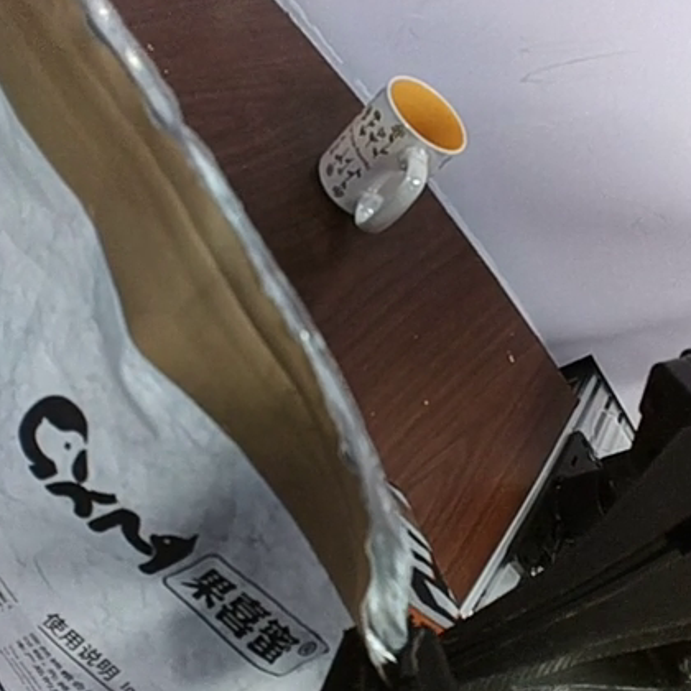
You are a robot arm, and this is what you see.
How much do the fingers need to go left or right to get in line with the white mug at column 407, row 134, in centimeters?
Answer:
Right 1.4 cm
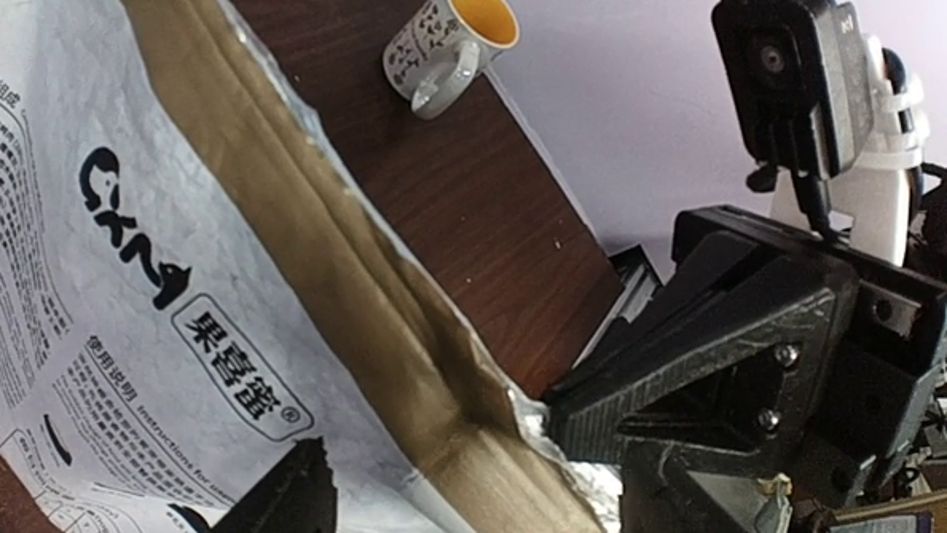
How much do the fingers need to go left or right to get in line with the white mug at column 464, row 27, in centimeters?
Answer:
Left 1.3 cm
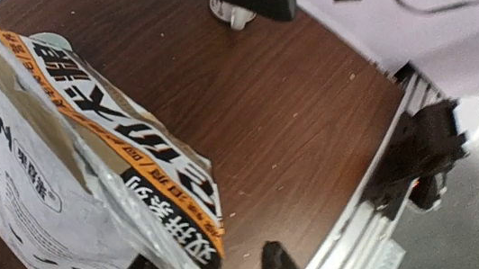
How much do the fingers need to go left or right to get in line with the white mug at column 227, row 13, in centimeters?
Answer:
Right 2.3 cm
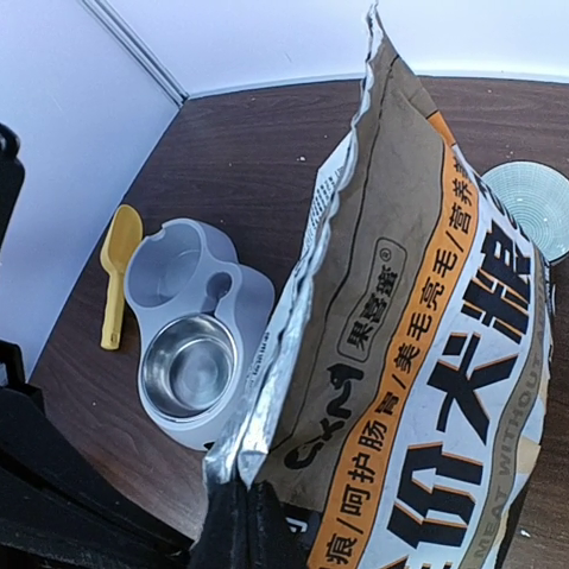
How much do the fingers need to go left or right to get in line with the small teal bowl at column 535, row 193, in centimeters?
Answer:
Right 27.7 cm
